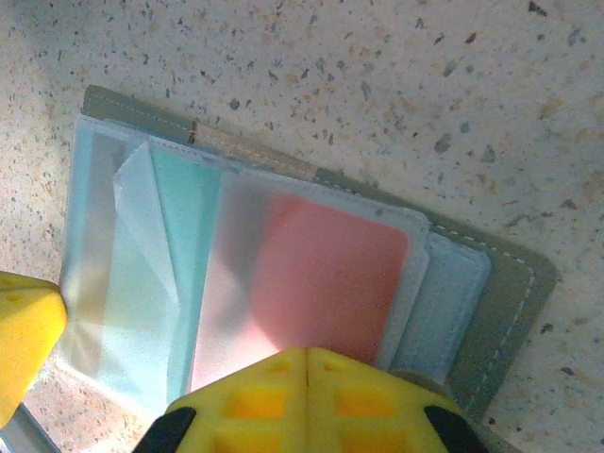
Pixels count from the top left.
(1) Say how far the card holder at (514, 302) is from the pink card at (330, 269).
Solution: I'd say 0.040m.
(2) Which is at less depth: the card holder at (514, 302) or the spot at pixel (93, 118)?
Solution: The card holder at (514, 302), it seems.
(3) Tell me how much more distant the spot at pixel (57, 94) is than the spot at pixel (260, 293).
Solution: Close to 0.062m.
